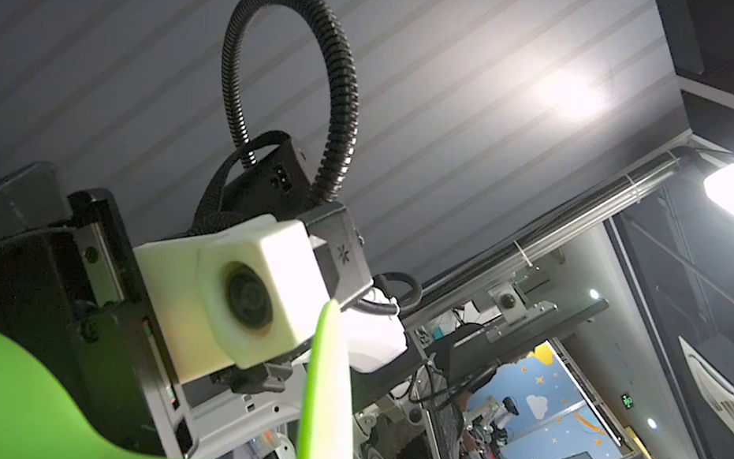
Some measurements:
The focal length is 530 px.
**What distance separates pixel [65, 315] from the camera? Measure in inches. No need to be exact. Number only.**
7

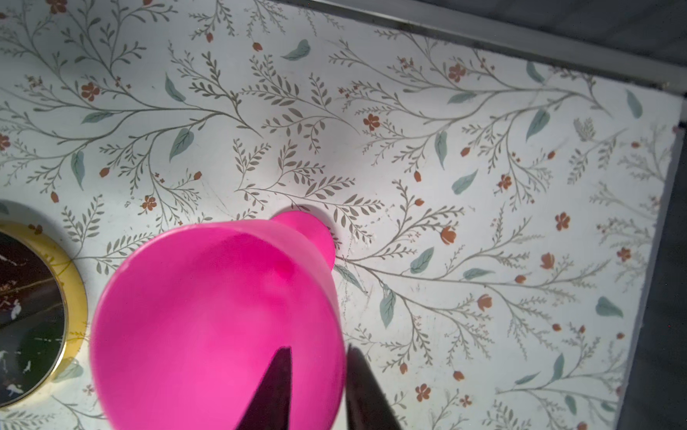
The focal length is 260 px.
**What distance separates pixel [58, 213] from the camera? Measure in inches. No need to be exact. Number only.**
9

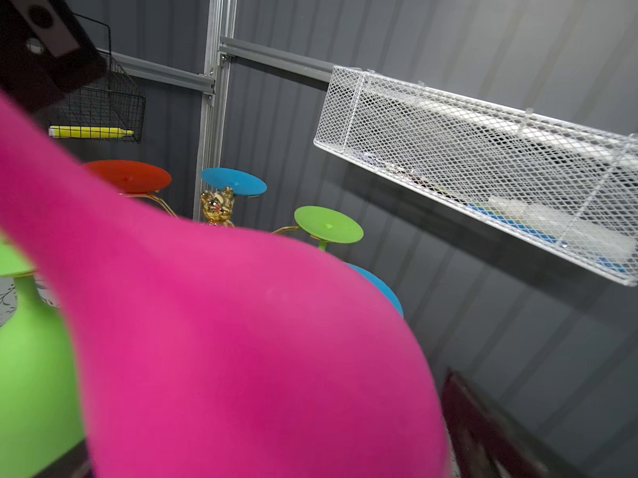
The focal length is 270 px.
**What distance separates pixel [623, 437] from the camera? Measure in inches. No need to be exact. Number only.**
15

